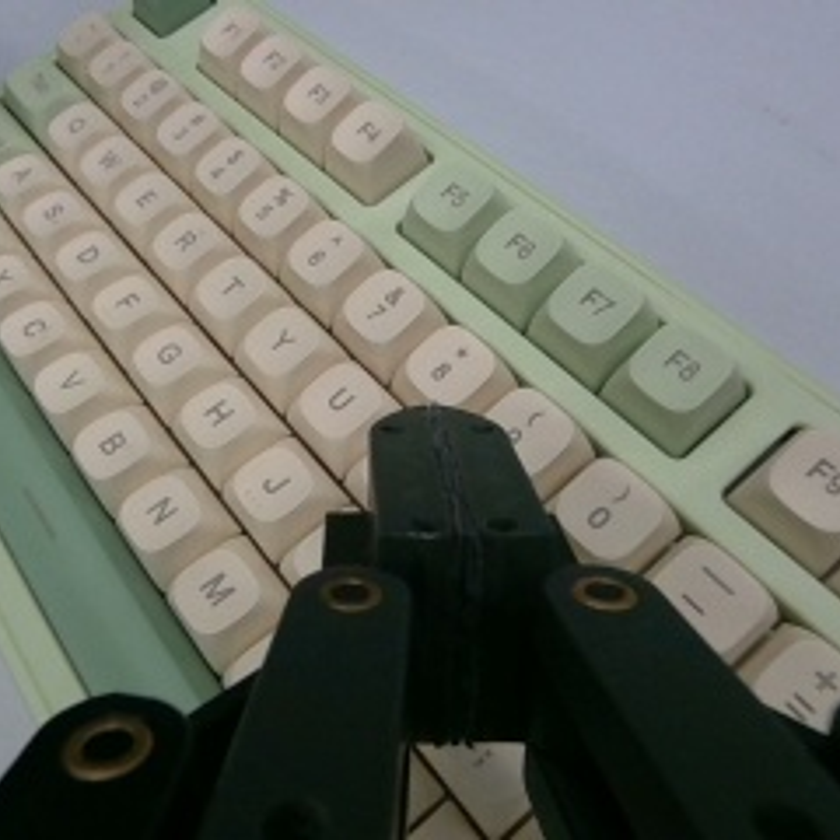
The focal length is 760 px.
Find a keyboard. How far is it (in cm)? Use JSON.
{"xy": [190, 257], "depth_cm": 16.7}
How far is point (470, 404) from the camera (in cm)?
13.6
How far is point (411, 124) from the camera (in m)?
0.181
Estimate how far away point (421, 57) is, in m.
0.242
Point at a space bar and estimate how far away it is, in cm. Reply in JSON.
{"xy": [131, 649], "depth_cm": 12.7}
